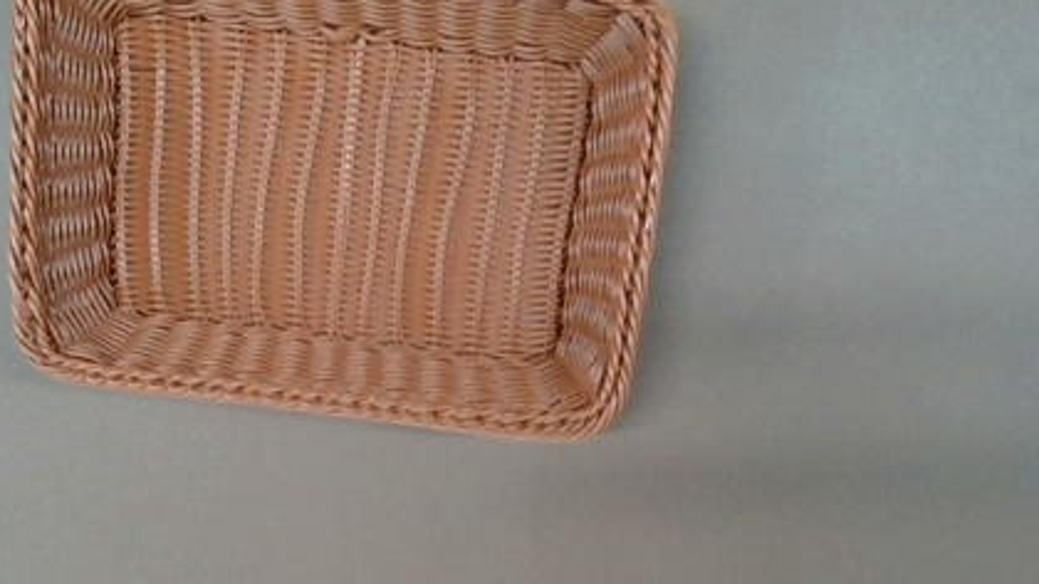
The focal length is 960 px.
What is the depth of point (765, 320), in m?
0.586
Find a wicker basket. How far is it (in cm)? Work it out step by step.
Pixel: (332, 176)
Endpoints: (12, 136), (653, 215)
Span in the image = √((653 - 12)² + (215 - 136)²) = 646 px
True span ≈ 34.4 cm
Depth = focal length × true span / span in the image = 960 × 34.4 / 646 = 51.1 cm
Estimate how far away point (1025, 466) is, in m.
0.606
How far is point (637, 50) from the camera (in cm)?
50.6
